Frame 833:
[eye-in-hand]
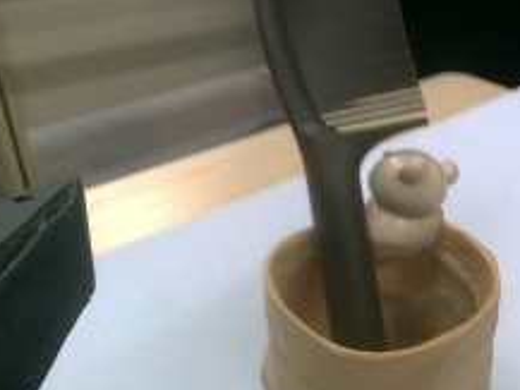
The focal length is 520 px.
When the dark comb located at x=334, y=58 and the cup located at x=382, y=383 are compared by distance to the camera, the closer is the cup.
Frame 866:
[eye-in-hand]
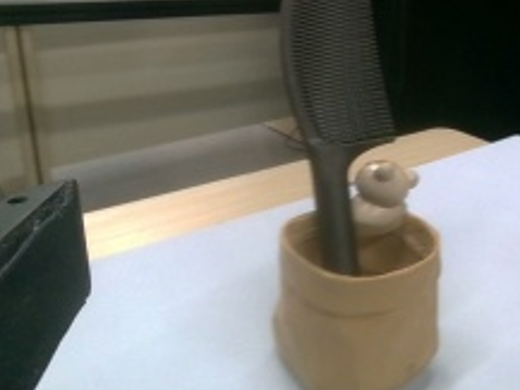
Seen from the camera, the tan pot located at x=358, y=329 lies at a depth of twenty-two centimetres.
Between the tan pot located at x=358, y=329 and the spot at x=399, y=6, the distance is one hundred twenty-two centimetres.
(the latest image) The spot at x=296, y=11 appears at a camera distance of twenty-four centimetres.
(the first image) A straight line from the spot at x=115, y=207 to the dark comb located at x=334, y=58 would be twenty-four centimetres long.
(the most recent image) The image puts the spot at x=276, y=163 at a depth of two hundred nine centimetres.
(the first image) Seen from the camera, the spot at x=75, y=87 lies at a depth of one hundred thirty-four centimetres.
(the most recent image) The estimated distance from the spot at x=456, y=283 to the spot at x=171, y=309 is eighteen centimetres.
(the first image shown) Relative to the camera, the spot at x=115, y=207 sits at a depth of thirty-six centimetres.
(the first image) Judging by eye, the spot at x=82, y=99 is one hundred thirty-seven centimetres from the camera.
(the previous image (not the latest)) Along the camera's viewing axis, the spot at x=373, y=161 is thirty-seven centimetres out.
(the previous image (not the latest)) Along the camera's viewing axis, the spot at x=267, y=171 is forty centimetres out.
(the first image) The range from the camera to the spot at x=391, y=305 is twenty-one centimetres.
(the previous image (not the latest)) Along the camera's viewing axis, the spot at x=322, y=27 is seventeen centimetres out.
